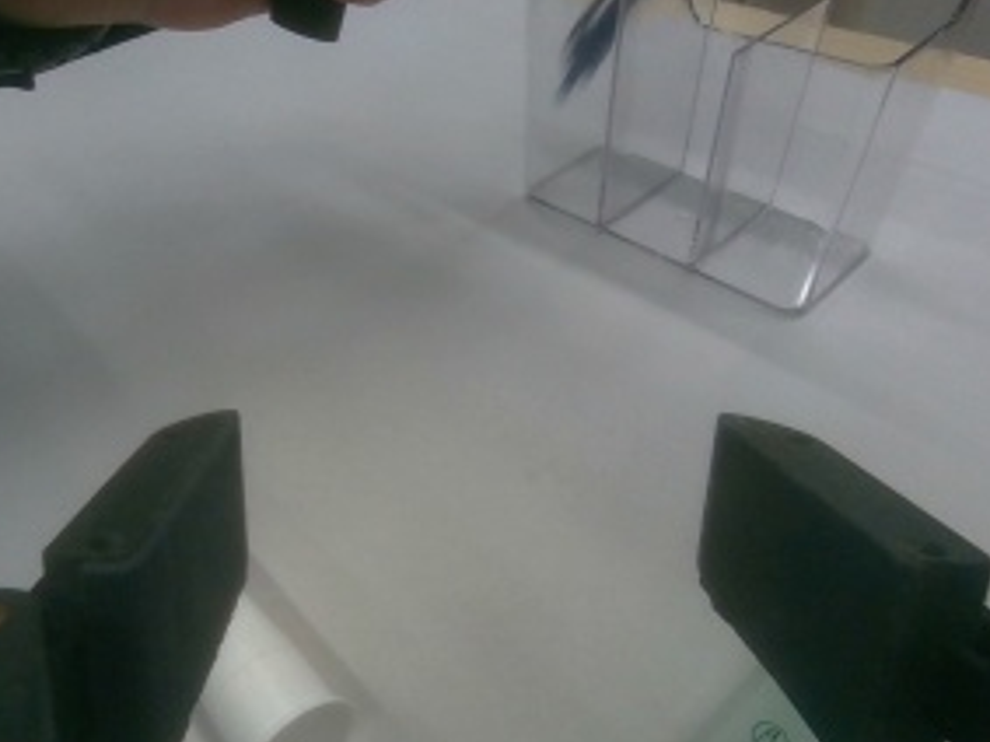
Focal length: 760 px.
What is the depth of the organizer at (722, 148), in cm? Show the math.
True size ~ 13.0 cm
Edge pixels: (529, 150), (907, 150)
Size in the image = 907 - 529 = 378 px
Distance = focal length * true size / size in the image = 760 * 13.0 / 378 = 26.1 cm
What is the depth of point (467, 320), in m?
0.28
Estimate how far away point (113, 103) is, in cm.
42.8
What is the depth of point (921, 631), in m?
0.07
